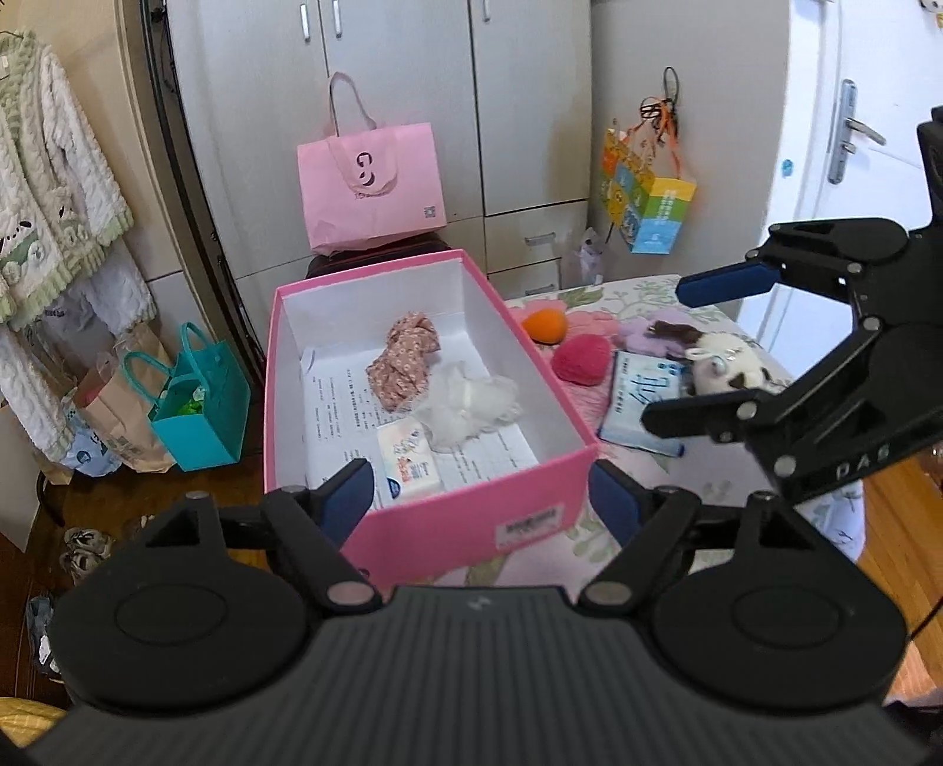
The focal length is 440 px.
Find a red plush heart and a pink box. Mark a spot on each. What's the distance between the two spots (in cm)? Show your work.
Red plush heart: pixel (581, 360), depth: about 43.5 cm
Pink box: pixel (332, 323), depth: about 45.9 cm
Offset in the image plane: about 26.5 cm
Depth offset = 45.9 - 43.5 = 2.4 cm
Straight-line distance = sqrt(offset in the image plane^2 + depth offset^2) = sqrt(26.5^2 + 2.4^2) = 26.6 cm
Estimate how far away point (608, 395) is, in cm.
42.9
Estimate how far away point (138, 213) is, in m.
0.88
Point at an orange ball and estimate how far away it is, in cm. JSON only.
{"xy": [545, 325], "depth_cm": 48.7}
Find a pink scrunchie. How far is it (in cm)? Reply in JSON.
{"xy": [398, 373], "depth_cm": 40.9}
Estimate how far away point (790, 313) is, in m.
0.79
